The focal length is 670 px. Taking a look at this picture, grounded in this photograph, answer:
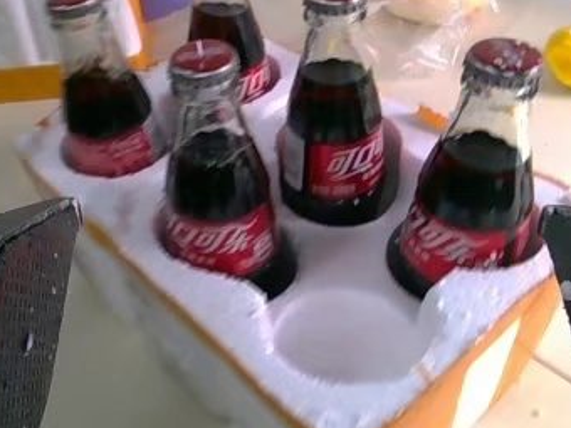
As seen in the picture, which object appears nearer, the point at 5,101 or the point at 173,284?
the point at 173,284

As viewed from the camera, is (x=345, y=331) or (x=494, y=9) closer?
(x=345, y=331)

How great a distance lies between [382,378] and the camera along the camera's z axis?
24.4 cm

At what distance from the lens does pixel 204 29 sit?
0.368 m

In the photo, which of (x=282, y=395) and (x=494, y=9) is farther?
(x=494, y=9)

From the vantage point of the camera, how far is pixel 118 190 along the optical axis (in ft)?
1.058

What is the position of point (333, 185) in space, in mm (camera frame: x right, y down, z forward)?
(23, -14, 327)

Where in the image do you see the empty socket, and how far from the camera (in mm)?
[330,339], 278 mm

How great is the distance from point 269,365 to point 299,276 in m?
0.078

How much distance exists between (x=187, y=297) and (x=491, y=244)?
0.406 ft

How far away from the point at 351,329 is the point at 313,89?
110 millimetres

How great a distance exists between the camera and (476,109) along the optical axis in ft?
0.855

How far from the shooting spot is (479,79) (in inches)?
9.94

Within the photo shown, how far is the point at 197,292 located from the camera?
0.271m

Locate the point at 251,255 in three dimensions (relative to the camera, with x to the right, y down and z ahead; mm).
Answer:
(-15, 18, 293)

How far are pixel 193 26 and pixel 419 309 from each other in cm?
20.0

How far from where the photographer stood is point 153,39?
2.006 ft

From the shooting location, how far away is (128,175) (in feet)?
1.088
